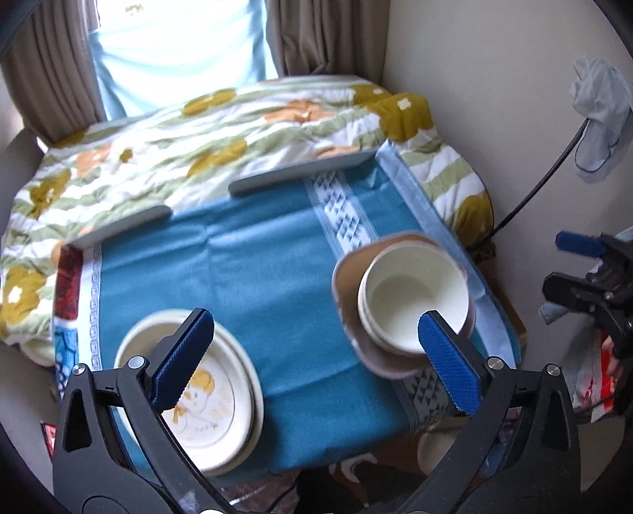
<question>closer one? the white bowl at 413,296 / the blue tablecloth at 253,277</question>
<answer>The white bowl.</answer>
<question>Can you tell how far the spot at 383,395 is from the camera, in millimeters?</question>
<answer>228 mm.</answer>
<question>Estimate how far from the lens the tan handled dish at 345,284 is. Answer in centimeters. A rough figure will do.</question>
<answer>25 cm.</answer>
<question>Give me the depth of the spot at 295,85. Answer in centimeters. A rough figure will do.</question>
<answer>97 cm.</answer>
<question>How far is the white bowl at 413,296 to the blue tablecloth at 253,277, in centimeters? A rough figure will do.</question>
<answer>20 cm.</answer>
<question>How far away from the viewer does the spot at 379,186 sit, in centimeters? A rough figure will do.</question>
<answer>40 cm.</answer>
